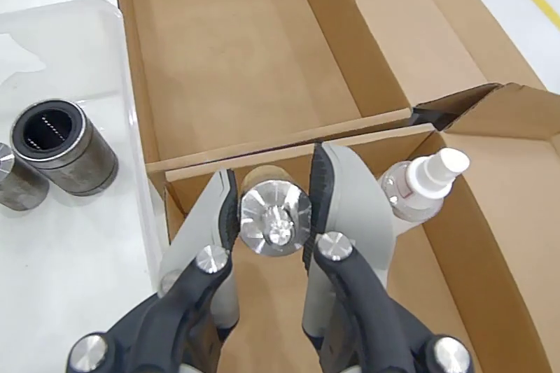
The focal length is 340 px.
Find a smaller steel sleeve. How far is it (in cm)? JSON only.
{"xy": [3, 178], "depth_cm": 23.1}
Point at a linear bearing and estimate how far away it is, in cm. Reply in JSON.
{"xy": [65, 156], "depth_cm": 22.5}
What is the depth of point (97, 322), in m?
0.245
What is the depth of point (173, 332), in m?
0.069
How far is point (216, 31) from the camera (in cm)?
36.9
